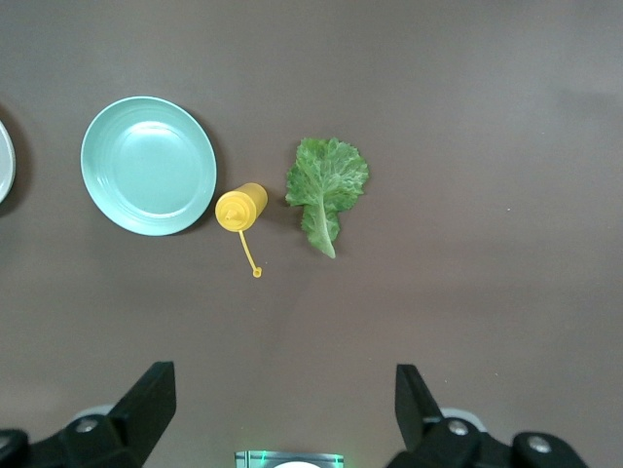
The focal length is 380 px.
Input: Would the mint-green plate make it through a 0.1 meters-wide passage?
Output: No.
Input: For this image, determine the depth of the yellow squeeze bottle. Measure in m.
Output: 0.424 meters.
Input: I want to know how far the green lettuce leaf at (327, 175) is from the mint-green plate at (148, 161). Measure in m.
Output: 0.268 meters.
